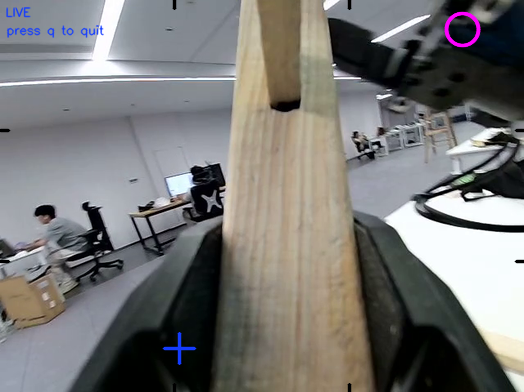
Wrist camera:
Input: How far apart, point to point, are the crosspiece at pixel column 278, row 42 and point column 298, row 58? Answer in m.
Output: 0.008 metres.
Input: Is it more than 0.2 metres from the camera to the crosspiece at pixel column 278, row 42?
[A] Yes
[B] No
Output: B
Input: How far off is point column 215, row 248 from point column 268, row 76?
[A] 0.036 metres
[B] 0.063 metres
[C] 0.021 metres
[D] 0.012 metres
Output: B
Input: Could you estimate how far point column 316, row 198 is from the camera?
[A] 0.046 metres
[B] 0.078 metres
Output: B
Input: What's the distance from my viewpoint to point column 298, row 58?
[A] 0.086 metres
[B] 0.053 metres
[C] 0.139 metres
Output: A
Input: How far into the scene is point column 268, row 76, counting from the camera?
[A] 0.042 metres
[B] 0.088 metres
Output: B
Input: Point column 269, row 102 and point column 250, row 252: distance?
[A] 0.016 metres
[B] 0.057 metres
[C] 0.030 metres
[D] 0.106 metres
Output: B
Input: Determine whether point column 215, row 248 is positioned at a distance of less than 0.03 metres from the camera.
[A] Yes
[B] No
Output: B
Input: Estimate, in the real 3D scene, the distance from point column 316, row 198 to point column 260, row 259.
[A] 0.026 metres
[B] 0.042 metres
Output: A
